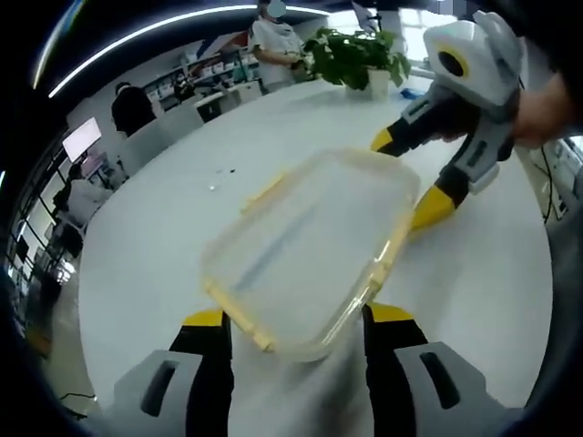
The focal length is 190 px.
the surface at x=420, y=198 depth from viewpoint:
21.2 cm
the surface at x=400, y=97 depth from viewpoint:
56.0 cm
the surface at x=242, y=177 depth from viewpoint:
32.2 cm
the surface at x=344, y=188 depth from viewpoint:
20.5 cm
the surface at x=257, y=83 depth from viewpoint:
243.5 cm
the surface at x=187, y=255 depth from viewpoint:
22.4 cm
